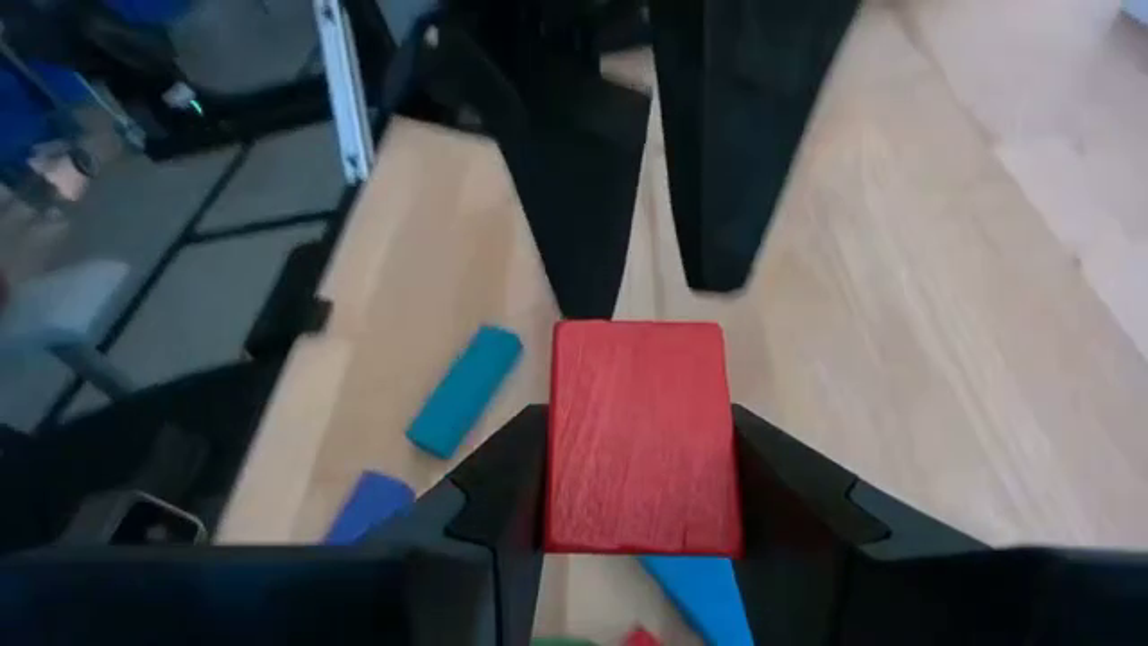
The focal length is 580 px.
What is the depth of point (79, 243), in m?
2.43
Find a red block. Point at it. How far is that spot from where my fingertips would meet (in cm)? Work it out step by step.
Where the fingertips would meet: at (632, 425), depth ≈ 10.9 cm
Red block: at (641, 436), depth ≈ 8.9 cm
Ahead = object depth - fingertip depth = 8.9 - 10.9 = -2.0 cm
Right of the fingertips ≈ -0.1 cm
Down from the fingertips ≈ -0.2 cm
Total distance = √(ahead² + right² + down²) = √((-2.0)² + (-0.1)² + (-0.2)²) = 2.0 cm
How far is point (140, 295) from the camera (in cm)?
206.0
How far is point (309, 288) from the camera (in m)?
0.40
